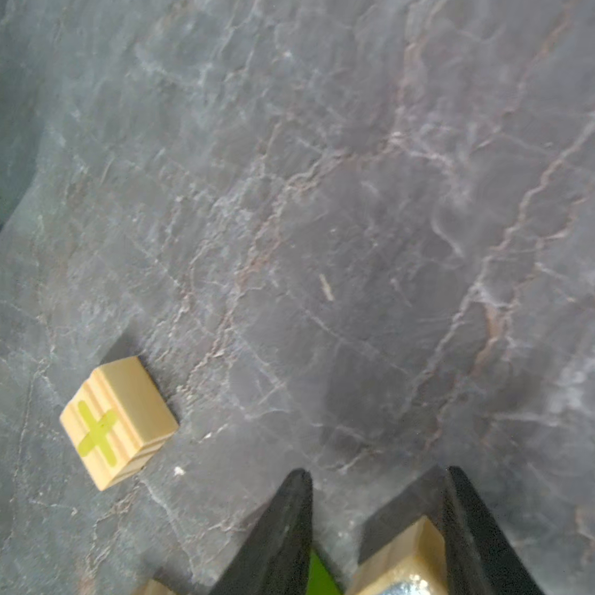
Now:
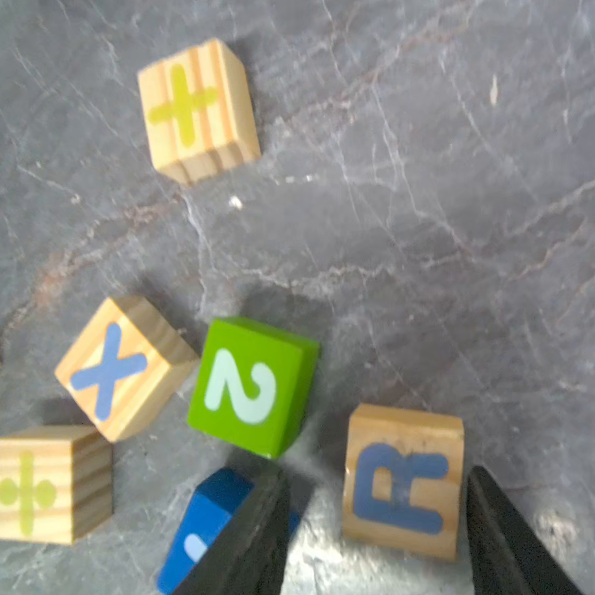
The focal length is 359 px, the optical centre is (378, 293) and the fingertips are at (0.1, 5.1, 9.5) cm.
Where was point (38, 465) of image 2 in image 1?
out of view
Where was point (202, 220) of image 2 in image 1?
[162, 496]
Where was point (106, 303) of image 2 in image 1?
out of view
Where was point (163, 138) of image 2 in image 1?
[95, 465]
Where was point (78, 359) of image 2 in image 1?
out of view
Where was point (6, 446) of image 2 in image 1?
out of view
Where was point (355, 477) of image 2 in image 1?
out of view
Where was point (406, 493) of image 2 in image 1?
out of view
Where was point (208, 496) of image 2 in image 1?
out of view
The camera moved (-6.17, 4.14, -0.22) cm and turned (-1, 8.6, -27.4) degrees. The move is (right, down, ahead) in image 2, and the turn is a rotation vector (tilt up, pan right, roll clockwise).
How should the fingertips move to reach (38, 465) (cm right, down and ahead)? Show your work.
Match in image 1: out of view, so can't triangulate
Depth by eye ≈ 11.1 cm
Right of the camera ≈ -10.5 cm
Down from the camera ≈ 5.0 cm
From the fingertips = (right, down, depth) − fingertips = (-10.5, 5.0, 11.1) − (0.1, 5.1, 9.5) = (-10.6, -0.1, 1.6) cm
Would the fingertips close on that exact spot? no
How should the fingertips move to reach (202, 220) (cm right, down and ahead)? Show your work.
Match in image 1: (162, 496)
Lens distortion: small
With the camera's turn undone = (162, 496) rotated by (1, -8.6, 27.4) degrees = (4, 364)
Disparity in x = 4 − 202 = -198 px
Pixels from centre = 4 − 378 = -374 px
Depth = (focal length × move right − pixels from centre × move ahead) ÷ disparity = (359 × (-6.17) − (-374) × (-0.22)) ÷ (-198) = (-2215.03 − 82.28) ÷ (-198) = -2297.31 ÷ (-198) = 11.6 cm
Right of the camera ≈ -5.7 cm
Down from the camera ≈ -2.2 cm
From the fingertips = (right, down, depth) − fingertips = (-5.7, -2.2, 11.6) − (0.1, 5.1, 9.5) = (-5.8, -7.3, 2.1) cm
Would the fingertips close on that exact spot? no
